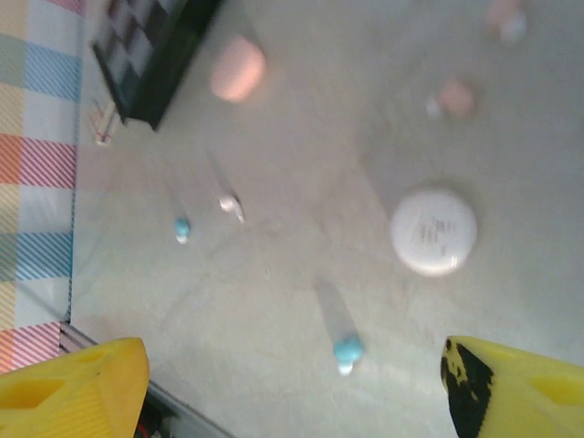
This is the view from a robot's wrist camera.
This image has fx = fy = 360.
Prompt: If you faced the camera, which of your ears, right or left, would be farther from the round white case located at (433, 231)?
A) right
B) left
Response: A)

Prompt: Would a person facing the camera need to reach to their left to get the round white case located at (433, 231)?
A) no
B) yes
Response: B)

